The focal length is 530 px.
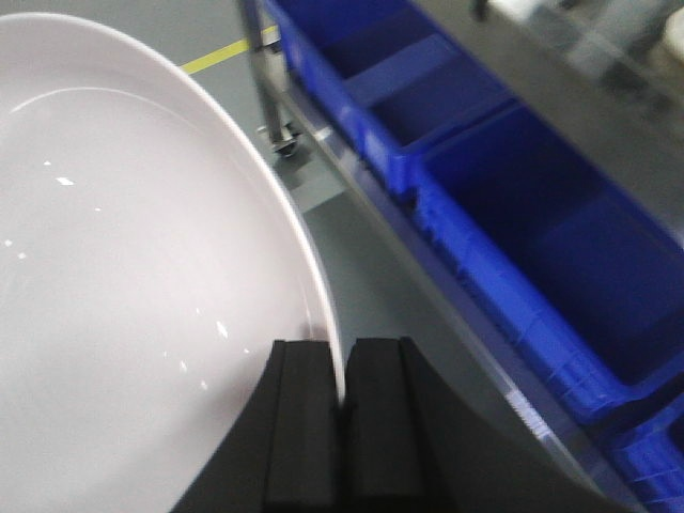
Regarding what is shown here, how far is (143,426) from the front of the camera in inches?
6.89

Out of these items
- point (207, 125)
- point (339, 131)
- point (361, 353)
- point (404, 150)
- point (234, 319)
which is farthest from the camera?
point (339, 131)

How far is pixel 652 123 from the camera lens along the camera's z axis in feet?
1.17

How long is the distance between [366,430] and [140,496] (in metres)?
0.11

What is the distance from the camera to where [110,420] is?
0.18 m

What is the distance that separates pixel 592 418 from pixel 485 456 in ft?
2.43

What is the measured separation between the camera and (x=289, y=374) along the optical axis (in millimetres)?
103

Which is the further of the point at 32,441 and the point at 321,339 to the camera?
the point at 32,441

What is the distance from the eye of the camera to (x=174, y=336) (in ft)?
0.57

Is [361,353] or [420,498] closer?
[420,498]

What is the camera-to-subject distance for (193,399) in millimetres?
171

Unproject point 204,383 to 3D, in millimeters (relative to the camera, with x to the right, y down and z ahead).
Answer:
(-44, 46, 171)

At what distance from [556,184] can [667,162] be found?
61.7cm

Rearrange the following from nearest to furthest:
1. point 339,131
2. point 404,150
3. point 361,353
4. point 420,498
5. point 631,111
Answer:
point 420,498 → point 361,353 → point 631,111 → point 404,150 → point 339,131

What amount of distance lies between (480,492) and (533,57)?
41.3cm

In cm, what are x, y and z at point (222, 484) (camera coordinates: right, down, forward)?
(-1.6, 3.3, 7.3)

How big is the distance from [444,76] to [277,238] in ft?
3.46

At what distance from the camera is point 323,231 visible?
139.8cm

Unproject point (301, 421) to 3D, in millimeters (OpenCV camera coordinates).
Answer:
(-6, 30, 89)

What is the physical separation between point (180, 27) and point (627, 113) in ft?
6.13

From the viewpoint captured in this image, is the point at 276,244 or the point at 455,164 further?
the point at 455,164

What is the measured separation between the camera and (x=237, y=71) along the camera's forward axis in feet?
5.84

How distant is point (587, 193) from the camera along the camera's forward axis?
0.93 meters
